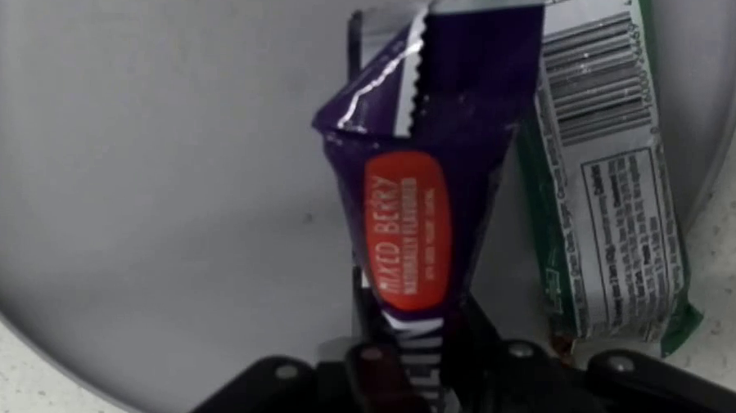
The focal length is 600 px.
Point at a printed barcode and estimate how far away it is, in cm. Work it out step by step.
Pixel: (591, 54)
Edge pixels: (584, 24), (610, 134)
Span in the image = √((610 - 584)² + (134 - 24)²) = 113 px
Physical span ≈ 3.2 cm
Depth = focal length · physical span / span in the image = 600 · 3.2 / 113 = 17.0 cm
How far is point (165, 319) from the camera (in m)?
0.224
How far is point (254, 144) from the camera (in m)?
0.202
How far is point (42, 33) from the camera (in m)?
0.191
